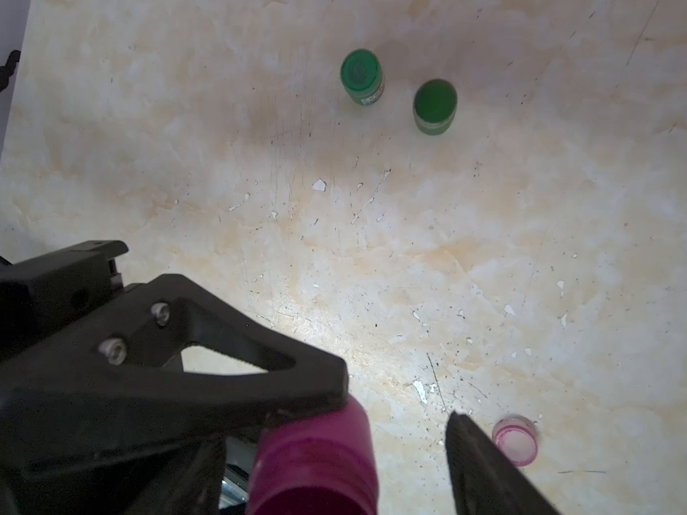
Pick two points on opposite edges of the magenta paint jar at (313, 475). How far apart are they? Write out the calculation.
True span ≈ 3.0 cm
Edges: (250, 475), (376, 475)
Apparent span = 376 - 250 = 126 px
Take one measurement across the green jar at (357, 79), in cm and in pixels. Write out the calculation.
True span ≈ 3.2 cm
Edges: (344, 85), (381, 69)
Apparent span = sqrt((381 - 344)^2 + (85 - 69)^2) = 40 px
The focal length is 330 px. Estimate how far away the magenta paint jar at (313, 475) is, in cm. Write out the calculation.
Distance from the camera = focal length * true span / apparent span = 330 * 3.0 / 126 = 7.9 cm
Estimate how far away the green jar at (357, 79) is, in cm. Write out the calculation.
Distance from the camera = focal length * true span / apparent span = 330 * 3.2 / 40 = 26.4 cm
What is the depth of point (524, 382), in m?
0.283
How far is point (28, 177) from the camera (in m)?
0.437
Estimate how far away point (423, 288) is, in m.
0.303
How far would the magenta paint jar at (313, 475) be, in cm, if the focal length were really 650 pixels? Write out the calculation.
Distance from the camera = focal length * true span / apparent span = 650 * 3.0 / 126 = 15.5 cm
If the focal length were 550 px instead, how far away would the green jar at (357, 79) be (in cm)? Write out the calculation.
Distance from the camera = focal length * true span / apparent span = 550 * 3.2 / 40 = 44.0 cm
